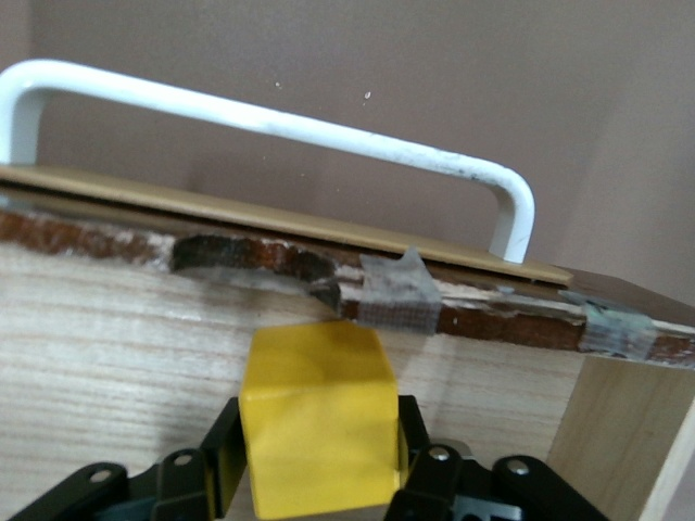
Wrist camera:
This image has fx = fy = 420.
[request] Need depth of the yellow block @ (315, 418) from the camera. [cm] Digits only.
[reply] 13.5
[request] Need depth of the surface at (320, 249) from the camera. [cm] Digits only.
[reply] 10.7
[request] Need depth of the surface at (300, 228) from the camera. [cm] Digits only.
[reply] 11.3
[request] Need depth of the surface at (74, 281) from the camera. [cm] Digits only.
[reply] 15.5
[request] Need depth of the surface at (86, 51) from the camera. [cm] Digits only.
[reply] 23.6
